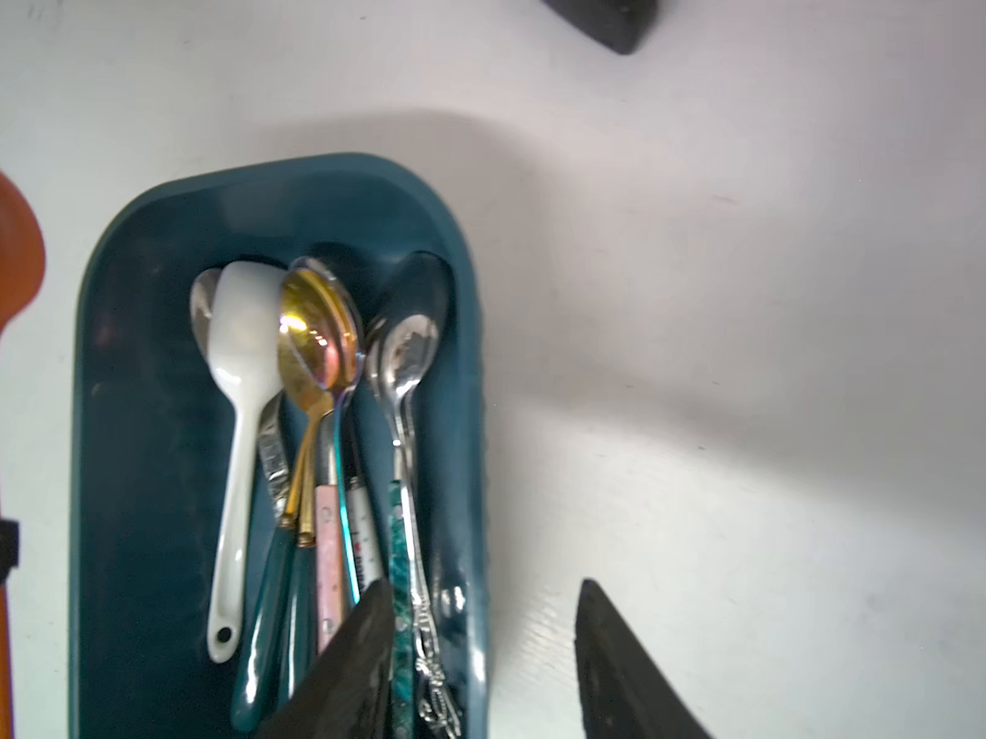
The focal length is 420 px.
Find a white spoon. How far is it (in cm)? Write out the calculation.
Location: (243, 337)
Opposite edges: (236, 646), (247, 262)
Size in pixels = √((247 − 236)² + (646 − 262)²) = 384 px
Actual size ≈ 18.0 cm
Depth = focal length × actual size / size in pixels = 420 × 18.0 / 384 = 19.7 cm
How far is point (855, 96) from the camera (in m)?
0.16
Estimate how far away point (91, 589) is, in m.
0.17
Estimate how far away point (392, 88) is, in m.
0.20
